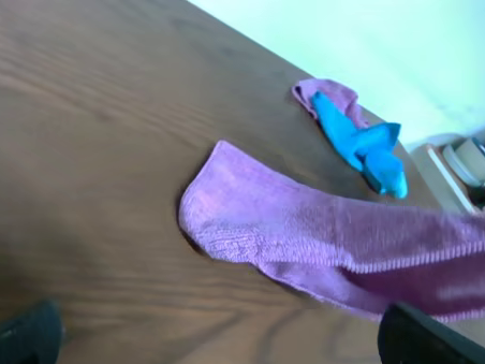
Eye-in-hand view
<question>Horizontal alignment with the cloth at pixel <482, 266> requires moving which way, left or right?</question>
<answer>right</answer>
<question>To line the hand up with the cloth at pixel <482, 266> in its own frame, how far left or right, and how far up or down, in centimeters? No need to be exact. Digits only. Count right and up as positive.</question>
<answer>[17, -6]</answer>
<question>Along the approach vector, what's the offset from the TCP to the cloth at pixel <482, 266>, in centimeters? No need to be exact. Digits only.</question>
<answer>11</answer>
